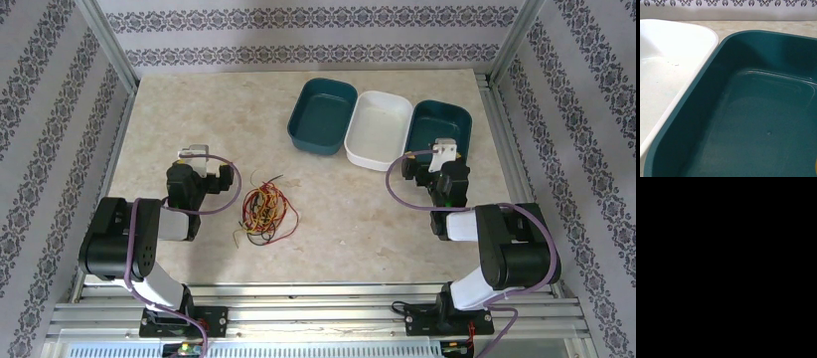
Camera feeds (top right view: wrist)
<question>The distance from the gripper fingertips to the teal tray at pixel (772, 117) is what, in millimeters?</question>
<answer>141 millimeters</answer>
